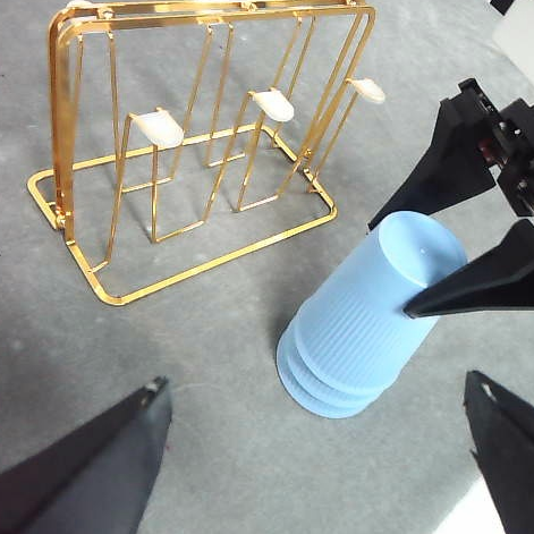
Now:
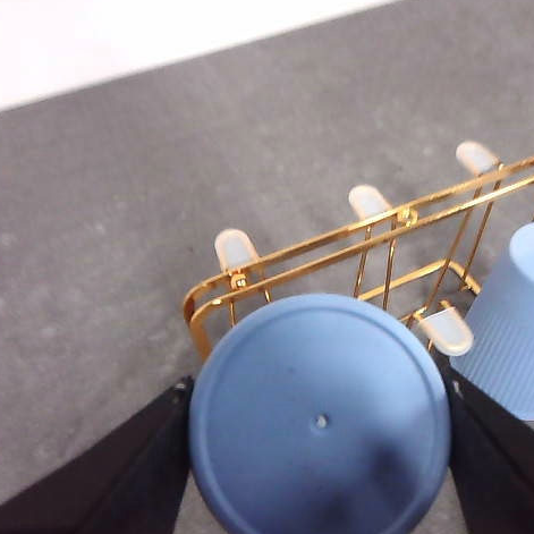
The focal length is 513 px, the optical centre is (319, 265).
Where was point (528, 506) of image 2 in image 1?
on the gripper
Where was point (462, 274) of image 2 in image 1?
[272, 136]
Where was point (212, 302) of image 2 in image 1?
[81, 22]
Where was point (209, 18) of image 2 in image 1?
out of view
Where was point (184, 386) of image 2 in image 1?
on the gripper
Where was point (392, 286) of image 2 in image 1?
[214, 136]
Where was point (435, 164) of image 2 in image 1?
[251, 50]
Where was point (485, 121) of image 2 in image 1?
[293, 27]
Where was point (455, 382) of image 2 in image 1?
on the gripper
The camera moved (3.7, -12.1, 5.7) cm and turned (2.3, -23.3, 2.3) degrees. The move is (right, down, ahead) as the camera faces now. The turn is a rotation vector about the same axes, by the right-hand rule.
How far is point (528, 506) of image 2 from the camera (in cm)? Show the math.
Same point in image 1: it moves with the camera, so can't triangulate
Depth ~ 8.0 cm
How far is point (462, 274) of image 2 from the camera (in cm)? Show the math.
Same point in image 1: (272, 136)
Lens distortion: small
Corrected for the turn = (272, 136) rotated by (-2.3, 23.3, -2.3) degrees = (481, 150)
Parallax in y = 150 - 274 = -124 px
Pixels from centre = 150 - 265 = -115 px
Depth = (focal length * move down - pixels from centre * move ahead) / parallax = (513 * (-12.1) - (-115) * 5.7) / (-124) = (-6207.3 - (-655.5)) / (-124) = -5551.8 / (-124) = 44.8 cm
